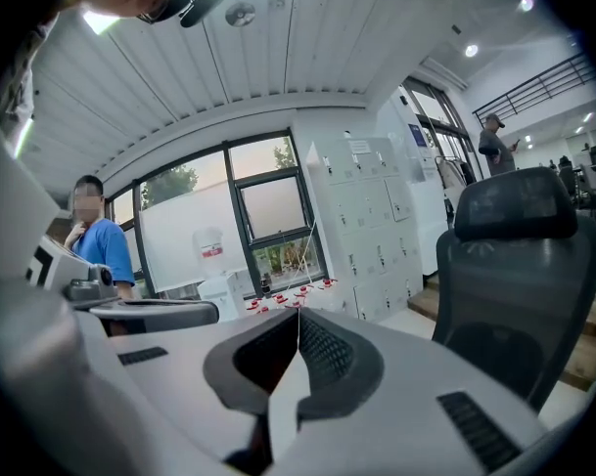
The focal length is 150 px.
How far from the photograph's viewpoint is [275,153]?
1.903 metres

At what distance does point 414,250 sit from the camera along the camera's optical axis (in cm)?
127.8

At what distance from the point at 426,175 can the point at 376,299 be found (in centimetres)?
209.5

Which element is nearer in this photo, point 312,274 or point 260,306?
point 260,306

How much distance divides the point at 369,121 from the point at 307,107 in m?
0.924

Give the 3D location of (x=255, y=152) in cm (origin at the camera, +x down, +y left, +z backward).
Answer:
(-119.7, 59.7, -187.7)

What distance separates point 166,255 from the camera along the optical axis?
1717 millimetres

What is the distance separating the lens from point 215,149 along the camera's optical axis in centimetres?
177.4

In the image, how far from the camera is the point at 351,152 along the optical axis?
1213mm

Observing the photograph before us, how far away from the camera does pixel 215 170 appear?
5.911 feet

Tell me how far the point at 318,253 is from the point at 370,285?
850 mm

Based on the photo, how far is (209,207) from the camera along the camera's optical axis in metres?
1.794

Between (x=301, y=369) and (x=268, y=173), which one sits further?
(x=268, y=173)

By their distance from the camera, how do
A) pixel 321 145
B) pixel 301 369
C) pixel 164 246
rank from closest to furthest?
pixel 301 369, pixel 321 145, pixel 164 246

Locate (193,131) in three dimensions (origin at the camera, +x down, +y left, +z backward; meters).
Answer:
(-1.358, 1.346, -1.418)

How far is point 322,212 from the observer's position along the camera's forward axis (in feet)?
4.896

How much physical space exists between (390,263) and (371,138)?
1267 mm

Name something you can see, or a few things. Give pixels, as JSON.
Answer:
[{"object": "chair", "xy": [524, 274]}]
